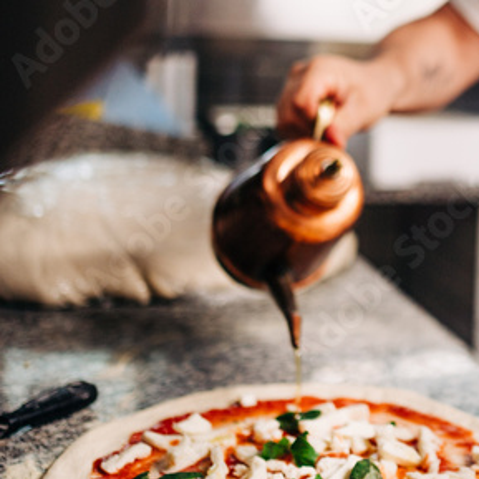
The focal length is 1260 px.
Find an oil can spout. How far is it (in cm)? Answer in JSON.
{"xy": [285, 300], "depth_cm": 88.3}
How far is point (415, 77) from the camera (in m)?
1.085
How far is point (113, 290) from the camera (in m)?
1.161
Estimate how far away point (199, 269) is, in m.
1.176
